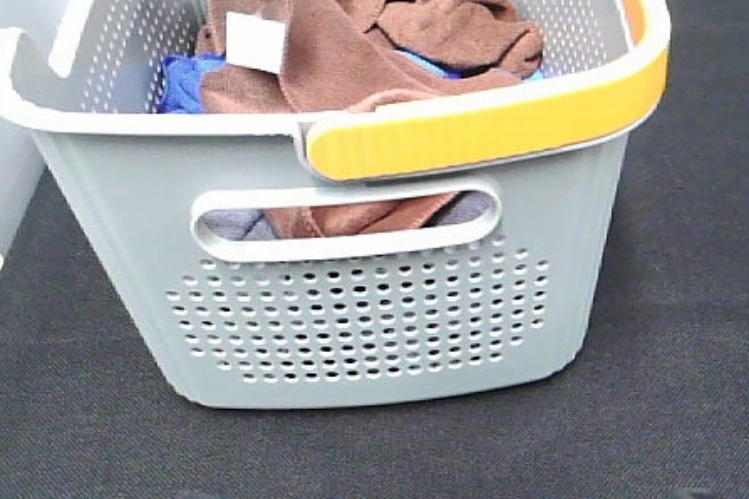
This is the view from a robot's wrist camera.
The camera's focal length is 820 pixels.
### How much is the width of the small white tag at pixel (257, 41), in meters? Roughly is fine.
0.03 m

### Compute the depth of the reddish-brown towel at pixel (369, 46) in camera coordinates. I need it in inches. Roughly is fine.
20 in

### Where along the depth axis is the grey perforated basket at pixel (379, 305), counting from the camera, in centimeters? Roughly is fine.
37 cm

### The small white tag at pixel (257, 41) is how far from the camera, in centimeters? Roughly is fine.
45 cm

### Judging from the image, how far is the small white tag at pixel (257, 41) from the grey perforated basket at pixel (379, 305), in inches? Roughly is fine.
7 in

